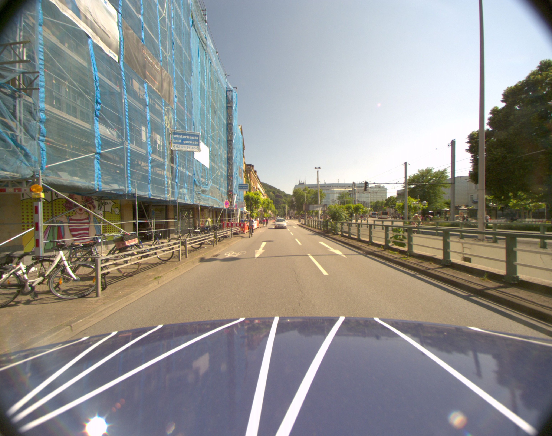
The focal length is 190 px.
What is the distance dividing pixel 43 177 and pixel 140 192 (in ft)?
11.4

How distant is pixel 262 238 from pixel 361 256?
916 cm

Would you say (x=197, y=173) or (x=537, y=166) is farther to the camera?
(x=537, y=166)

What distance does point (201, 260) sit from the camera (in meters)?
7.86

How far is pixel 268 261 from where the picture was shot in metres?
7.65

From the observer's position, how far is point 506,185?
19.4 meters

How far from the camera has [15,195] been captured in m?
4.59

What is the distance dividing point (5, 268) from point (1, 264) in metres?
0.24

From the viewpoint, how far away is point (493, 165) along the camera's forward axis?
1837cm

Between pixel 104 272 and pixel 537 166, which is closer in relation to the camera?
pixel 104 272

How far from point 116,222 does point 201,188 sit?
6226mm

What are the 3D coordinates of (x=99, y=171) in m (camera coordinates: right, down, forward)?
(-6.22, -1.71, 6.78)

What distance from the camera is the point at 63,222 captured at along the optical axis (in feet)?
24.4

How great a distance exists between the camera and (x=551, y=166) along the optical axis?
15.3m

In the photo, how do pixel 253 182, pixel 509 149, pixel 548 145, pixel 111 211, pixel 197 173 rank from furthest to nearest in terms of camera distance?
pixel 253 182 → pixel 509 149 → pixel 548 145 → pixel 197 173 → pixel 111 211

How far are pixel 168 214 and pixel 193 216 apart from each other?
451 centimetres

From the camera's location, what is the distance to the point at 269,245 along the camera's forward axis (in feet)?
38.9

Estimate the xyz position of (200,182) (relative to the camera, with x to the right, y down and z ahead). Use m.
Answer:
(-5.96, -2.96, 15.10)

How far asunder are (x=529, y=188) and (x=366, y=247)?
78.4ft

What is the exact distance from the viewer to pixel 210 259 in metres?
8.39

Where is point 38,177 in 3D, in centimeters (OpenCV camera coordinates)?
(-616, -112, 501)

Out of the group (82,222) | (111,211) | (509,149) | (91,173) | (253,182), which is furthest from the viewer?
(253,182)

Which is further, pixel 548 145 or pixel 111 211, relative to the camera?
pixel 548 145
